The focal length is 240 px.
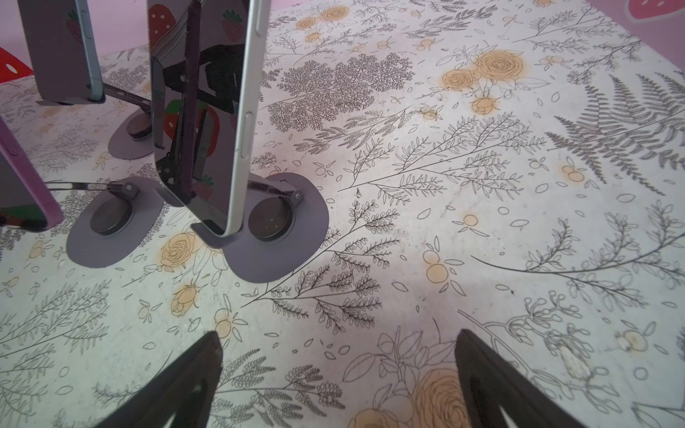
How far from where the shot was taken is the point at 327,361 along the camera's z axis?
5.38 inches

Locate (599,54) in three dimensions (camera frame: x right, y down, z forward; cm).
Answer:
(23.4, -12.7, 21.4)

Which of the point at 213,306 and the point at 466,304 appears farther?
the point at 213,306

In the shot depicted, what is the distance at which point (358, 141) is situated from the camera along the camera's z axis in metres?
0.211

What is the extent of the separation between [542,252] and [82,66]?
35.4 cm

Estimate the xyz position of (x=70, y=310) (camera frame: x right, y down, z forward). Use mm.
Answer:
(-200, 72, 179)

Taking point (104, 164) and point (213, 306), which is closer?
point (213, 306)

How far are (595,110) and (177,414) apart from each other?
1.006 feet

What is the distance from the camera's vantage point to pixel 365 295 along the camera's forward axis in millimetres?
150

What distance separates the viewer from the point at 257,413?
13.0 centimetres

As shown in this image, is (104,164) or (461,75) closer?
(461,75)

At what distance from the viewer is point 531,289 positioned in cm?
13.7

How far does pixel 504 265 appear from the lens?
0.145 metres

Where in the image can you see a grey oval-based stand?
(282, 259)

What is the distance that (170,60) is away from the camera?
10.6 centimetres

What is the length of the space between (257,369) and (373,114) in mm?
205

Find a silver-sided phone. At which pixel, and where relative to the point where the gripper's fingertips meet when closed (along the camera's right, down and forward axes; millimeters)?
[207, 111], offset (-53, -87, 5)

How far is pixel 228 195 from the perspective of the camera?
0.104 metres

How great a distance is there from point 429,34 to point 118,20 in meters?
0.478
